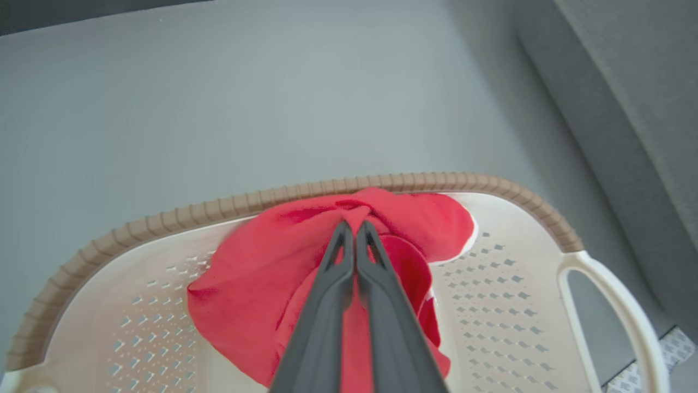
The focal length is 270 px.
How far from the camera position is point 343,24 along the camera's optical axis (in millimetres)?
392

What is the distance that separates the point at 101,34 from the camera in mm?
323

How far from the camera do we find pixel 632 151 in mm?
254

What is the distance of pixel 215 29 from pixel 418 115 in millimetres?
300

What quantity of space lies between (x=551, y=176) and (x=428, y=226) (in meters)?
0.322

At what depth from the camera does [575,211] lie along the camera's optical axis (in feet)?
1.119

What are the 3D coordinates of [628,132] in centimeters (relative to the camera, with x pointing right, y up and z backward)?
(28.2, 7.6, -25.3)

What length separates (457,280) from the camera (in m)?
0.226

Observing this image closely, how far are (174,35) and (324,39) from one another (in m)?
0.201

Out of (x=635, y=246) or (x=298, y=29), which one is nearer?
(x=635, y=246)

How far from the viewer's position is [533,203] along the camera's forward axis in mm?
151

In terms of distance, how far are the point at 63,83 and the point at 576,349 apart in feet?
1.790

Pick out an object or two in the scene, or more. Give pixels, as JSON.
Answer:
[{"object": "basket", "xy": [163, 220]}, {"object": "red garment", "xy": [245, 284]}]

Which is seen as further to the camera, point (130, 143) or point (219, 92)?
point (219, 92)

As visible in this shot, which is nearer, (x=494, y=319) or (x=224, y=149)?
(x=494, y=319)

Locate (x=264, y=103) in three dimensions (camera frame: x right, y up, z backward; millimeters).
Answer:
(-107, 133, -335)

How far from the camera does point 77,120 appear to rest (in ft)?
0.944

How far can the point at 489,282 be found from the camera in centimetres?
19.7
